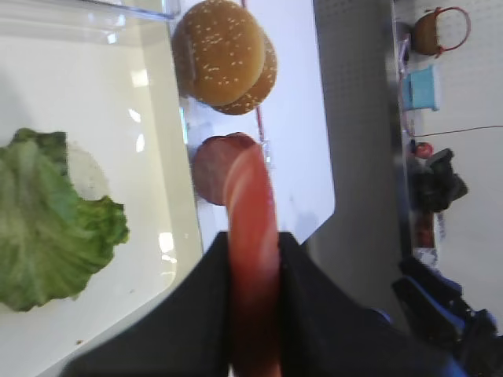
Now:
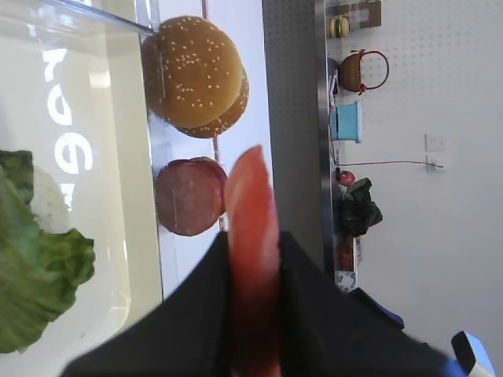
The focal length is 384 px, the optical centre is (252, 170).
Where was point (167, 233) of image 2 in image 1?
[205, 204]
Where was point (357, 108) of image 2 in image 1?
[432, 73]
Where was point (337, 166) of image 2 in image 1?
[412, 138]
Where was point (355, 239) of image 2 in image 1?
[436, 214]
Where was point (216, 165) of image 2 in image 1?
[249, 139]
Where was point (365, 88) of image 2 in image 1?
[443, 49]
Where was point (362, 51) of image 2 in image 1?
[438, 9]
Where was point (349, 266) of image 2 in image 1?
[429, 243]
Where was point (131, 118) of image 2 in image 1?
[165, 100]
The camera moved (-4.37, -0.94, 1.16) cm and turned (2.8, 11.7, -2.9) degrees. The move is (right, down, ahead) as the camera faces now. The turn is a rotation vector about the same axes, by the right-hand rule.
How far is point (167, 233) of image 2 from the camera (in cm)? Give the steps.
Same point in image 1: (205, 204)
Lens distortion: small
With the camera's turn undone = (205, 204) rotated by (-2.8, -11.7, 2.9) degrees = (119, 221)
Disparity in x = 119 - 167 = -48 px
Pixels from centre = 119 - 252 = -133 px
Depth = (focal length * move right - pixels from centre * move ahead) / disparity = (384 * (-4.37) - (-133) * 1.16) / (-48) = (-1678.08 - (-154.28)) / (-48) = -1523.8 / (-48) = 31.7 cm
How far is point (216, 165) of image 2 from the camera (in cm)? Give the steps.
Same point in image 1: (249, 139)
Lens distortion: small
With the camera's turn undone = (249, 139) rotated by (-2.8, -11.7, 2.9) degrees = (171, 155)
Disparity in x = 171 - 216 = -45 px
Pixels from centre = 171 - 252 = -81 px
Depth = (focal length * move right - pixels from centre * move ahead) / disparity = (384 * (-4.37) - (-81) * 1.16) / (-45) = (-1678.08 - (-93.96)) / (-45) = -1584.12 / (-45) = 35.2 cm
